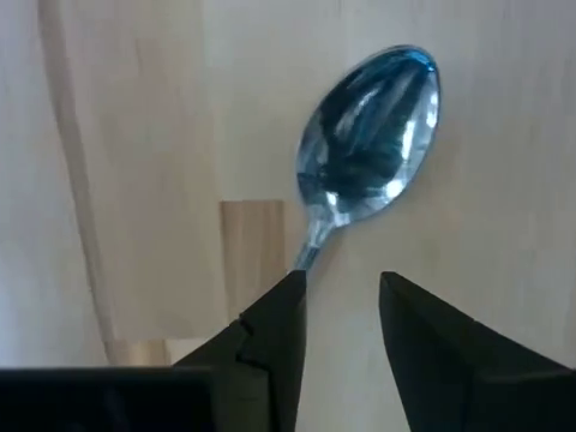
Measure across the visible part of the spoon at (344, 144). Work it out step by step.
Real size ≈ 3.6 cm
Edges: (313, 113), (397, 196)
Apparent size = √((397 − 313)² + (196 − 113)²) = 118 px
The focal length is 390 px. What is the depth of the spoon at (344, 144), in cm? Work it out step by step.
Depth = focal length × real size ÷ apparent size = 390 × 3.6 ÷ 118 = 11.9 cm
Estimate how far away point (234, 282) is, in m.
0.135
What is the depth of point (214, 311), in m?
0.137
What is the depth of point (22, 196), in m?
0.126
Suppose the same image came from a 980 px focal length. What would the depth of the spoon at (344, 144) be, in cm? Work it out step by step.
Depth = focal length × real size ÷ apparent size = 980 × 3.6 ÷ 118 = 29.9 cm
